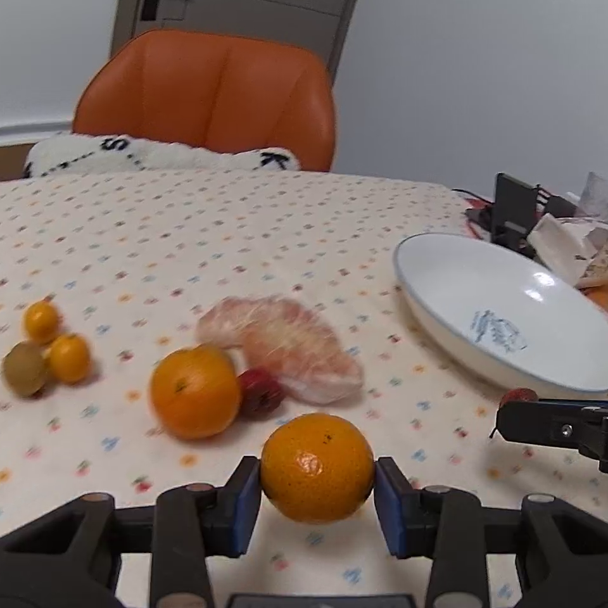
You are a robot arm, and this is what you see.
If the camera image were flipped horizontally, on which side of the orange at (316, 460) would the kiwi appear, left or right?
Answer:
right
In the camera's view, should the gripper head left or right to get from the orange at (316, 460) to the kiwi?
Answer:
left
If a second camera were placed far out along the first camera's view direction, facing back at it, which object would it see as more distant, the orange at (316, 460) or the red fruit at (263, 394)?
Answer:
the orange
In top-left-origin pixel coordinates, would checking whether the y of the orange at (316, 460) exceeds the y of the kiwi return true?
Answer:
yes
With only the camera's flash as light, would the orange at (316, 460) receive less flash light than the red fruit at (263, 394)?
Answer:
no
